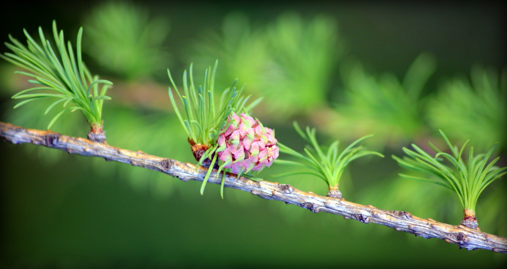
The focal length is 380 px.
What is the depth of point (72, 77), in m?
0.09
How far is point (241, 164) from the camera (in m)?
0.09
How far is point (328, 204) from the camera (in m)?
0.09
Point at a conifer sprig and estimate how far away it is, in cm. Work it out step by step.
Position in the image: (324, 159)
Endpoints: (275, 160), (382, 156)
Apparent size = √((382 − 275)² + (160 − 156)²) = 107 px
True size ≈ 2.7 cm
Distance = focal length × true size ÷ apparent size = 380 × 2.7 ÷ 107 = 9.6 cm
